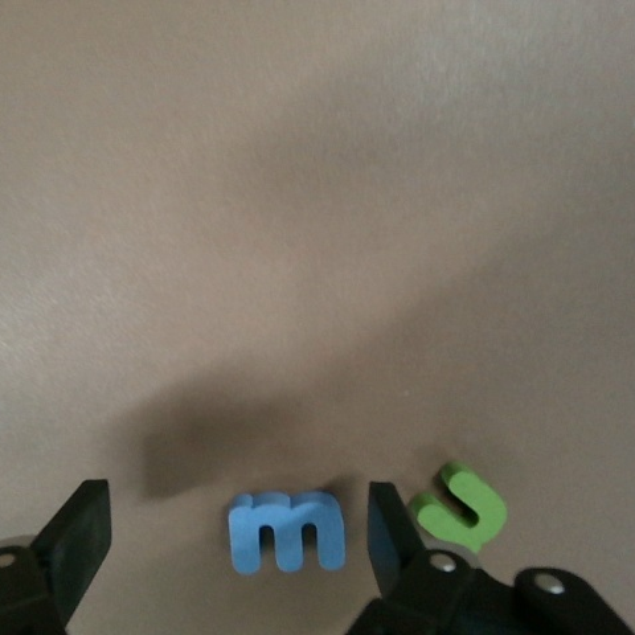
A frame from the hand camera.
Prompt: Please say distance from gripper finger tip until the green letter at 487,511. (Unit: cm) Number only.
Response: 7.9

